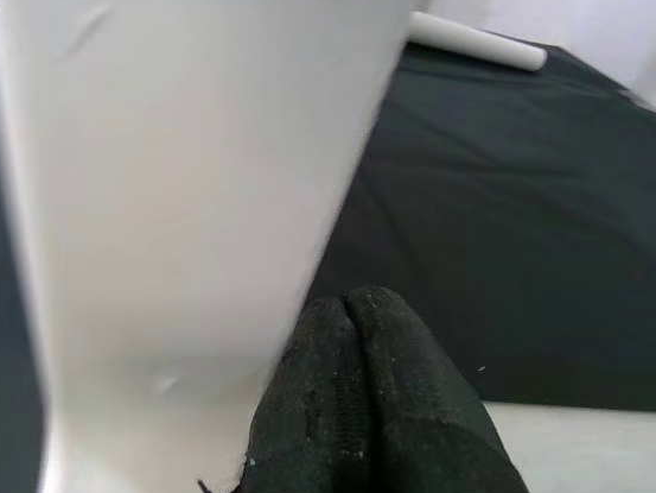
1. What distance is the point at (x=287, y=375) from the camera at? (Unit: mm) Return JSON.
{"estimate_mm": 69}
2. What distance is the point at (x=179, y=354) from the camera at? (Unit: mm) Return JSON.
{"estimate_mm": 80}
3. What distance is the point at (x=330, y=393) from the camera at? (Unit: mm) Return JSON.
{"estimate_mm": 64}
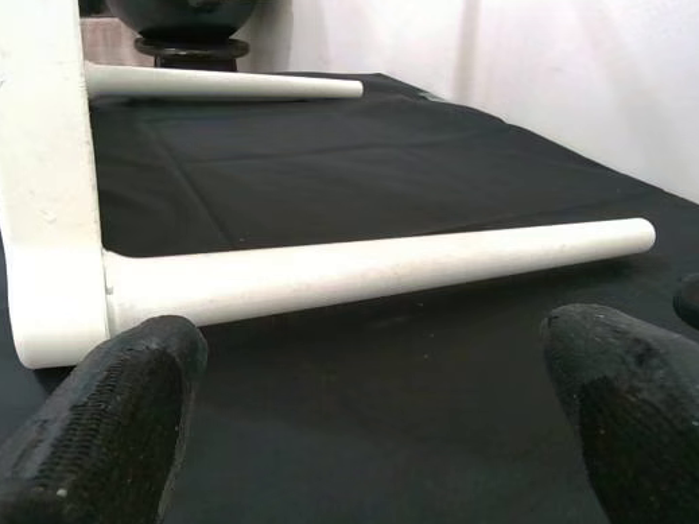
4. What distance is the point at (x=562, y=383) from the camera at? (Unit: mm) Return JSON.
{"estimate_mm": 92}
5. What distance is the point at (x=2, y=115) from the camera at? (Unit: mm) Return JSON.
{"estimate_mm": 205}
6. What distance is the point at (x=326, y=82) from the camera at? (Unit: mm) Return JSON.
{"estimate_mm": 831}
